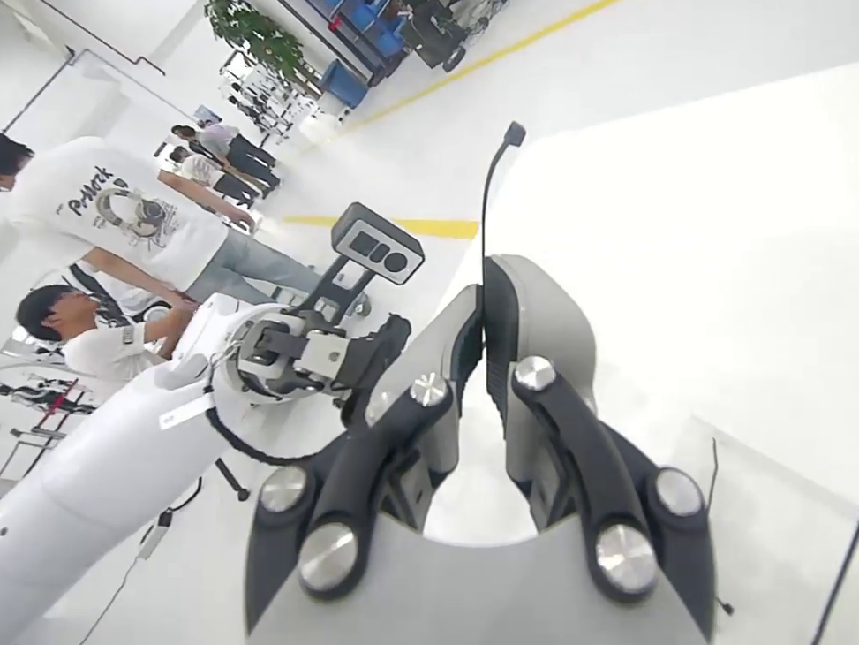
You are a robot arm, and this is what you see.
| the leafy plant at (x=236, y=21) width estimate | 0.6 metres |
